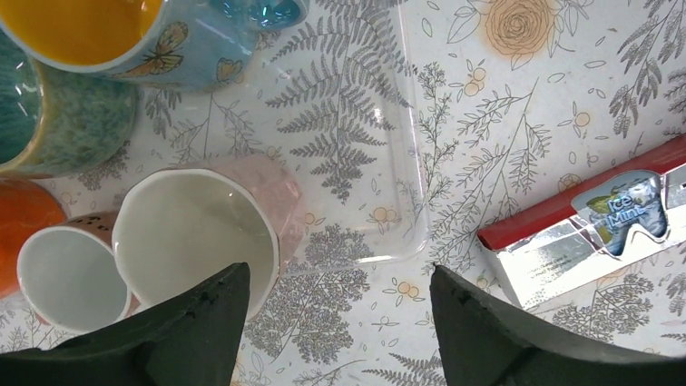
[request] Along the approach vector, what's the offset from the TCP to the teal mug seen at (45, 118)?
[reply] 9.1 centimetres.
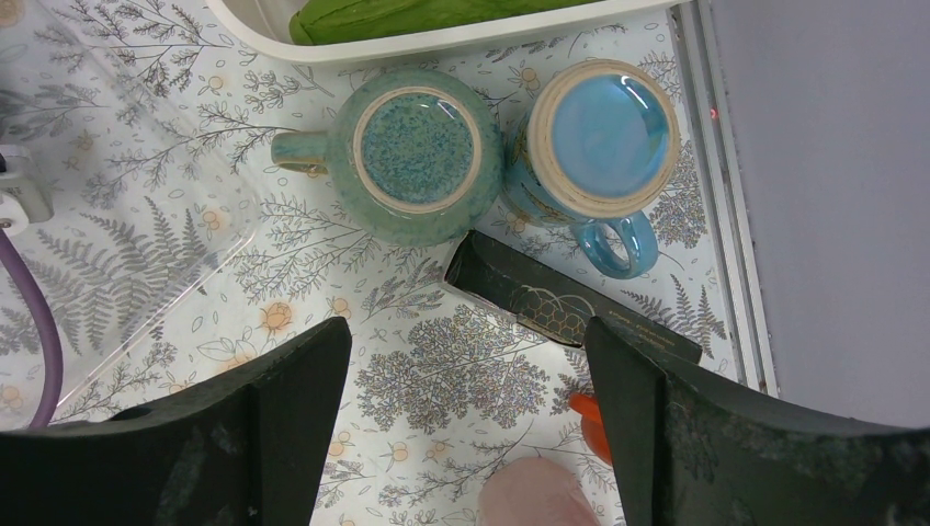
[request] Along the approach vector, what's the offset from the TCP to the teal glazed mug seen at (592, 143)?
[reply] 12.7 centimetres.
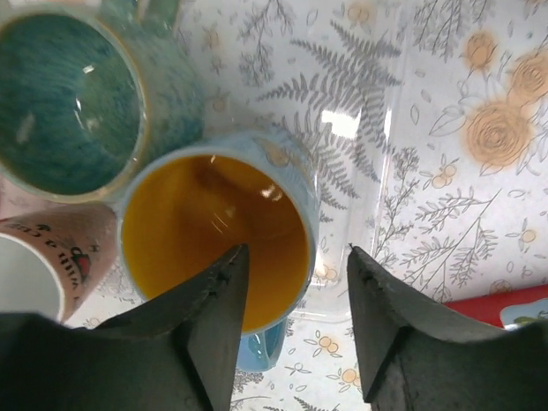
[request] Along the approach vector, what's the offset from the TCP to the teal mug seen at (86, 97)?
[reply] 13.4 centimetres.
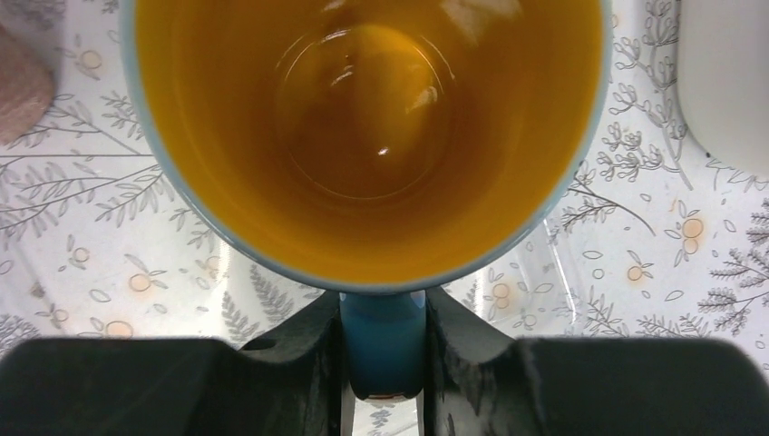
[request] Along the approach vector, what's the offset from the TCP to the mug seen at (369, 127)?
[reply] 3.8 centimetres.
